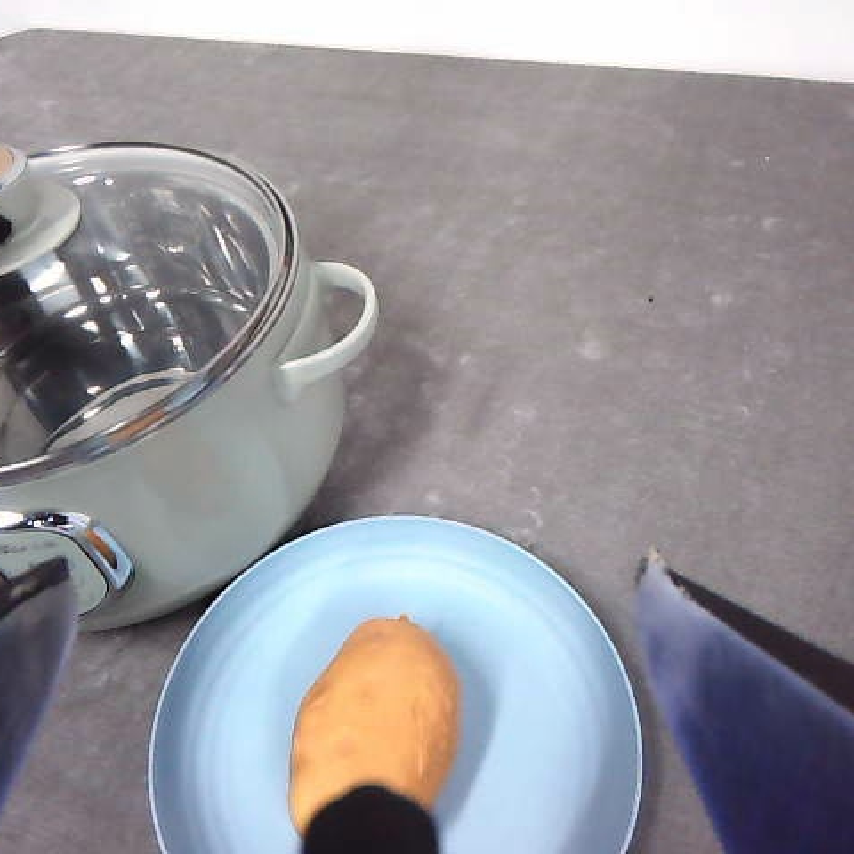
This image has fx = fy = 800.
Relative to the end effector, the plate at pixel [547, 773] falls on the right.
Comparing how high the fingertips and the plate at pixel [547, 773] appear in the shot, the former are higher.
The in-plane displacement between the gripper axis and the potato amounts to 0.7 cm right and 13.6 cm down.
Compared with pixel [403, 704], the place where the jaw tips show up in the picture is higher.
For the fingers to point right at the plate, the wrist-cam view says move down.
